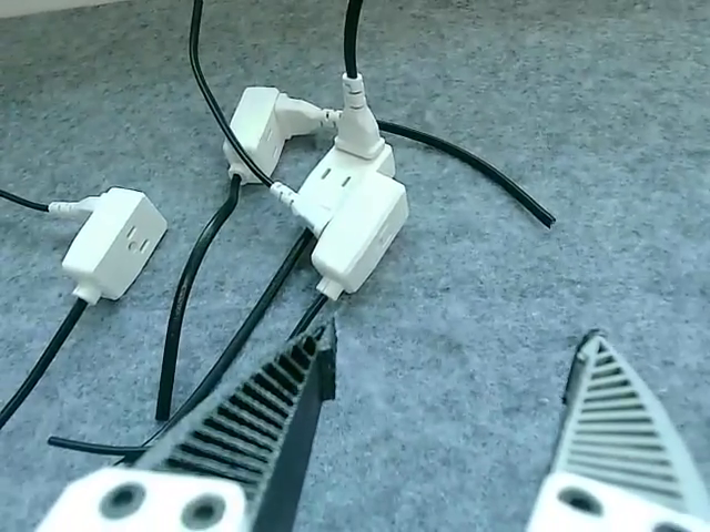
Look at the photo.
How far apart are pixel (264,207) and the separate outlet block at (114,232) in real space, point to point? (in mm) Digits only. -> 71
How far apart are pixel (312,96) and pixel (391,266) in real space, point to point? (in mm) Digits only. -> 136
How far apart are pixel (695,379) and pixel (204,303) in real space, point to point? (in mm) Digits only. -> 198
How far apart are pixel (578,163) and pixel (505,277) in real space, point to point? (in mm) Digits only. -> 76
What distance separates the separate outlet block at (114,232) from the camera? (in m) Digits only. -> 0.227
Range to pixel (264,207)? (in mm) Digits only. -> 259
